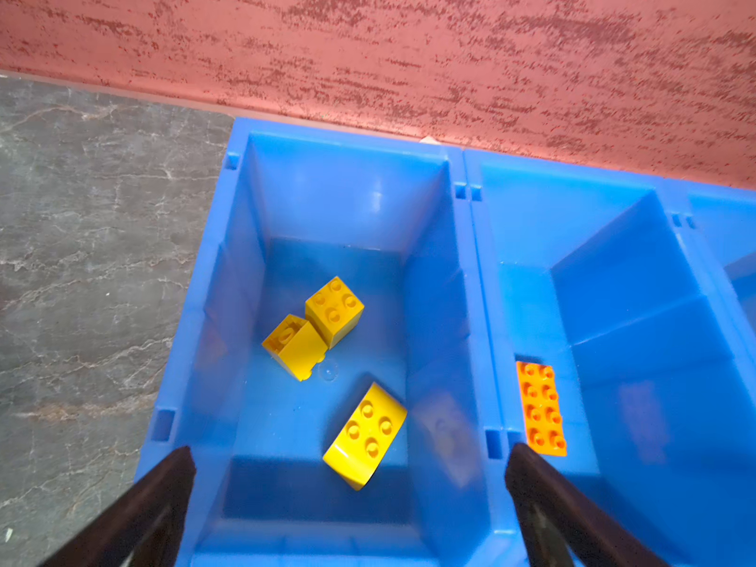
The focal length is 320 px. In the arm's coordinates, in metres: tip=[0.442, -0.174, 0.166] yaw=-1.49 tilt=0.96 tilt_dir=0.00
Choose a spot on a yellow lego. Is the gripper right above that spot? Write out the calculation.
Yellow lego: pixel (358, 450)
Spot straight below the gripper: (320, 463)
Gap right in the image ≈ 0.024 m
Gap up in the image ≈ 0.007 m
Image right, in the arm's axes = (cos(yaw), sin(yaw)) = (cos(-1.49), sin(-1.49)) = (0.081, -0.997)
Image up, in the arm's axes = (-sin(yaw), cos(yaw)) = (0.997, 0.081)
Move = gap right · image right + gap up · image up = 0.024 · (0.081, -0.997) + 0.007 · (0.997, 0.081) = (0.009, -0.023) m
Target = tip + move = (0.442, -0.174) + (0.009, -0.023) = (0.451, -0.197) m
Length of the move = √(0.009² + (-0.023)²) = 0.025 m
Lined up (within 0.02 m)? 0.025 ≥ 0.02, so no
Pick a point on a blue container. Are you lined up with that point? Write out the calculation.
Blue container: pixel (663, 390)
Spot straight below the gripper: (320, 463)
Gap right in the image ≈ 0.218 m
Gap up in the image ≈ 0.037 m
Image right, in the arm's axes = (cos(yaw), sin(yaw)) = (cos(-1.49), sin(-1.49)) = (0.081, -0.997)
Image up, in the arm's axes = (-sin(yaw), cos(yaw)) = (0.997, 0.081)
Move = gap right · image right + gap up · image up = 0.218 · (0.081, -0.997) + 0.037 · (0.997, 0.081) = (0.055, -0.214) m
Target = tip + move = (0.442, -0.174) + (0.055, -0.214) = (0.497, -0.388) m
Length of the move = √(0.055² + (-0.214)²) = 0.221 m
Lined up (within 0.02 m)? 0.221 ≥ 0.02, so no
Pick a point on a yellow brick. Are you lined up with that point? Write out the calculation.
Yellow brick: pixel (295, 345)
Spot straight below the gripper: (320, 463)
Gap right in the image ≈ -0.022 m
Gap up in the image ≈ 0.070 m
Image right, in the arm's axes = (cos(yaw), sin(yaw)) = (cos(-1.49), sin(-1.49)) = (0.081, -0.997)
Image up, in the arm's axes = (-sin(yaw), cos(yaw)) = (0.997, 0.081)
Move = gap right · image right + gap up · image up = -0.022 · (0.081, -0.997) + 0.070 · (0.997, 0.081) = (0.068, 0.028) m
Target = tip + move = (0.442, -0.174) + (0.068, 0.028) = (0.510, -0.146) m
Length of the move = √(0.068² + 0.028²) = 0.074 m
Lined up (within 0.02 m)? 0.074 ≥ 0.02, so no
